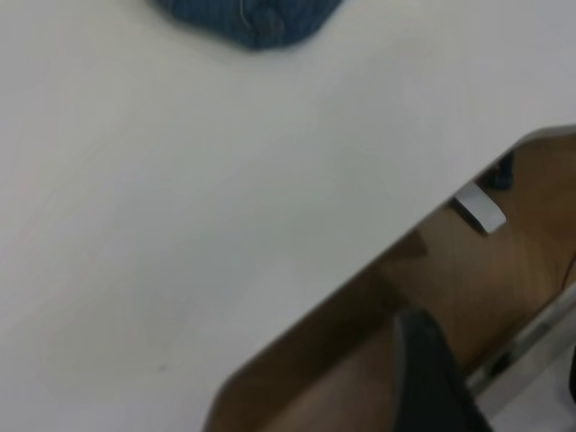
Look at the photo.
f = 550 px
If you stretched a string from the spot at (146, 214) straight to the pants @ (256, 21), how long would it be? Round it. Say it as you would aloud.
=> Twenty-one centimetres
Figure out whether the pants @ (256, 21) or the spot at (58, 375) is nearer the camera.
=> The spot at (58, 375)
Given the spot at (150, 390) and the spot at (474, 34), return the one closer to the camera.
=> The spot at (150, 390)
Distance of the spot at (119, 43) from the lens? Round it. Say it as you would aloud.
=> Fifty-two centimetres
